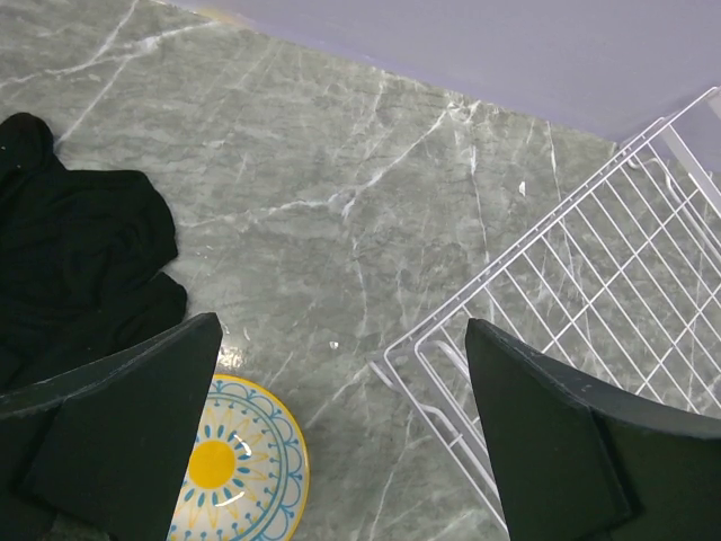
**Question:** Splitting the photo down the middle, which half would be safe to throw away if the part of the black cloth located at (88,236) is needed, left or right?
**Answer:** right

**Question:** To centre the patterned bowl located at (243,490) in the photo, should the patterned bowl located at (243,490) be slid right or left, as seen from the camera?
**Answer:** right

